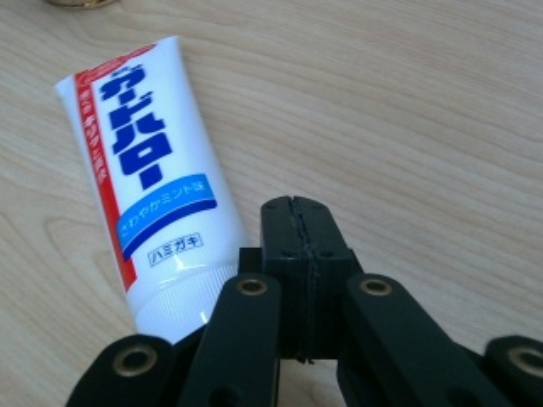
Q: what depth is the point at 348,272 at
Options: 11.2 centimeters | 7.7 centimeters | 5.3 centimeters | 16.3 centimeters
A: 7.7 centimeters
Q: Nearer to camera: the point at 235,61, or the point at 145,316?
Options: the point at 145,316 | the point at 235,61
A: the point at 145,316
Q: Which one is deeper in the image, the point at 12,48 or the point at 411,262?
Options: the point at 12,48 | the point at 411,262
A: the point at 12,48
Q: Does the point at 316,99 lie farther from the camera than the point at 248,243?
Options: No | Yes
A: Yes
